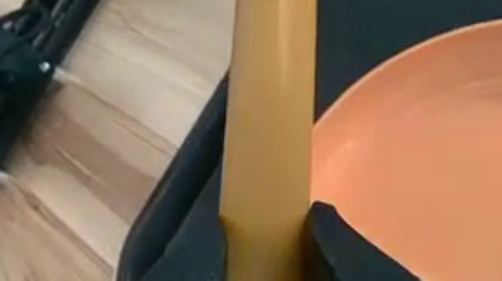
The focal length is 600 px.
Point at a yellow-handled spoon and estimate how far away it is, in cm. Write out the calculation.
Location: (273, 56)
Endpoints: (227, 130), (310, 134)
Size in the image = √((310 - 227)² + (134 - 130)²) = 83 px
Physical size ≈ 1.4 cm
Depth = focal length × physical size / size in the image = 600 × 1.4 / 83 = 10.1 cm
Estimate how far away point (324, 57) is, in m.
0.397
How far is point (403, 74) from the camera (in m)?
0.338
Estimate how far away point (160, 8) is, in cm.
50.1
